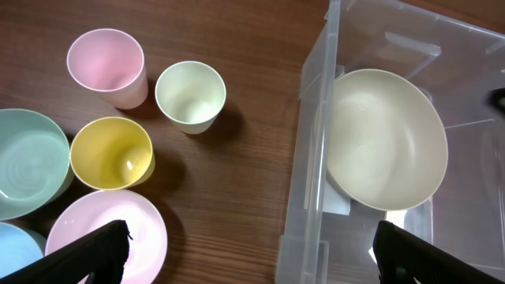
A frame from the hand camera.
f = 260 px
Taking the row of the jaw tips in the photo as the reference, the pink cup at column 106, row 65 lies above it.
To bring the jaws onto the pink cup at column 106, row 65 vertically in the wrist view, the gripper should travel 1.6 centimeters up.
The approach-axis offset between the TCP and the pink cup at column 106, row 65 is 27.0 centimeters.
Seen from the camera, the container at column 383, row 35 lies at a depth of 34.4 centimeters.
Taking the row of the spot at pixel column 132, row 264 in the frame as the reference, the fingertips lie above it.
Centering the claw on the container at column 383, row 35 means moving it 17.7 centimeters right and 5.2 centimeters up.
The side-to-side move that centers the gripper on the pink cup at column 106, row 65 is 19.1 centimeters left.
